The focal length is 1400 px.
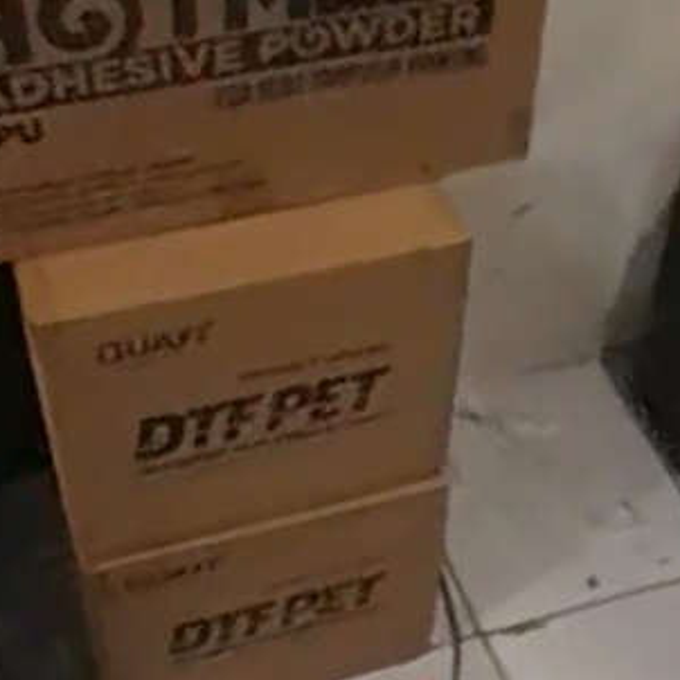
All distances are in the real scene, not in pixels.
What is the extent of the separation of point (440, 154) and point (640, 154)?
58.2 centimetres

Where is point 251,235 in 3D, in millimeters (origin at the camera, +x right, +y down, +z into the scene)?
(-76, -90, 1204)

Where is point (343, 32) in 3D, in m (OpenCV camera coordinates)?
(0.003, -0.243, 1.099)

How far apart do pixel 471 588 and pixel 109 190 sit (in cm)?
76.2

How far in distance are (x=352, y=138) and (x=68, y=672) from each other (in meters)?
0.782

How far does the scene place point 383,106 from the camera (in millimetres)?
1162

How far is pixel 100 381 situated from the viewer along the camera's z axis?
115.9cm

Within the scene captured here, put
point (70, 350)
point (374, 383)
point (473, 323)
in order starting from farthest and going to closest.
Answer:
point (473, 323) → point (374, 383) → point (70, 350)

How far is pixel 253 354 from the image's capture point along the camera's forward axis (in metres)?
1.195

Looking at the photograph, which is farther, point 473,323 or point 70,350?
point 473,323

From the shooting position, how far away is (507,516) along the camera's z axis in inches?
68.25

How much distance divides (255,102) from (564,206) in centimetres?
72.1

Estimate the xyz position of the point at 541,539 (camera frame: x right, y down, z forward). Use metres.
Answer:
(0.250, 0.246, 1.724)

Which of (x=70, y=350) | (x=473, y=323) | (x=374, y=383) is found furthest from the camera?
(x=473, y=323)

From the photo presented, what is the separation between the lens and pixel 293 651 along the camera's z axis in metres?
1.550

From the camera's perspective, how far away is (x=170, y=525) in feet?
4.365

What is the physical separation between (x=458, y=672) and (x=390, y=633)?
0.097 meters

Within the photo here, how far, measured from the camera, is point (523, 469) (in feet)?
5.916

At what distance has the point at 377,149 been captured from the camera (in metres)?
1.184

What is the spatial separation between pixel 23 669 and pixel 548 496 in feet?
2.202

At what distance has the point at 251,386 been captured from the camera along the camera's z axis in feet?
4.007

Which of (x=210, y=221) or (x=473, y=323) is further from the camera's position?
(x=473, y=323)
